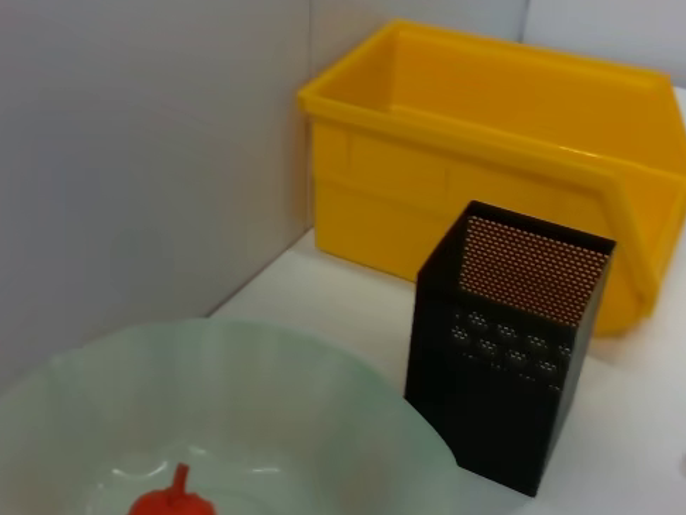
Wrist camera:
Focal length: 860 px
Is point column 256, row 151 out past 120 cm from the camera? no
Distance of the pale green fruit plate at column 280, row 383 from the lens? 41.8 cm
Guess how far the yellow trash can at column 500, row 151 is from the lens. 45.7 cm
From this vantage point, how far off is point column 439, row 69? 59.0 cm
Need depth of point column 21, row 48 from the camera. 32.8 cm
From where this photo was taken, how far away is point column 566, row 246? 41.9 cm
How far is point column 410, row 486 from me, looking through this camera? 38.0 cm
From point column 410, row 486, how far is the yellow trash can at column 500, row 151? 18.2 cm
